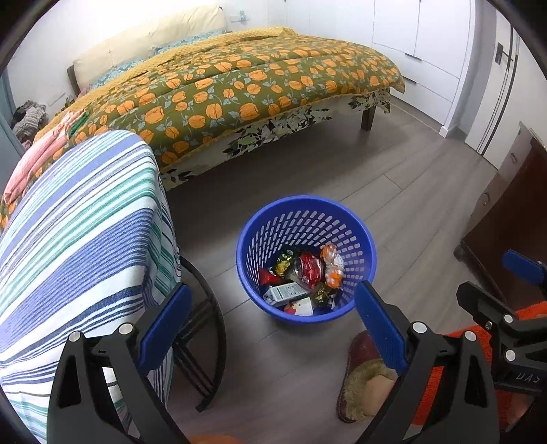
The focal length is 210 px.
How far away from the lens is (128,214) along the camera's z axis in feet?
0.519

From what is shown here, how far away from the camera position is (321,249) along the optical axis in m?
0.538

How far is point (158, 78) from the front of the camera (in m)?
0.472

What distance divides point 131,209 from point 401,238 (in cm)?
76.7

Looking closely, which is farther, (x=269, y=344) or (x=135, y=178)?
(x=269, y=344)

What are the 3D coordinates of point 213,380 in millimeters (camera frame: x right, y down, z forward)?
(-156, 401, 432)

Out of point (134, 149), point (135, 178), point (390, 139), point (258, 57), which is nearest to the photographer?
point (135, 178)

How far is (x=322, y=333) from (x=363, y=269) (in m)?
0.251

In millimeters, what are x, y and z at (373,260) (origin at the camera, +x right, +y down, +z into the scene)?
(180, 56, 343)

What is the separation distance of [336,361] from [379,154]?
3.045 ft

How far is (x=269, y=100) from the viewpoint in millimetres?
480

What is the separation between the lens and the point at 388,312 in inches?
3.00

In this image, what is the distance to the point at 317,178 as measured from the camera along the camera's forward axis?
32.23 inches

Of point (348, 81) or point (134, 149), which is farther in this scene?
point (348, 81)

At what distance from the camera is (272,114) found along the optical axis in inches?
20.13

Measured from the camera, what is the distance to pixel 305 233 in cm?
51.6

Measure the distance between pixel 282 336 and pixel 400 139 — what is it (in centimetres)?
120.8
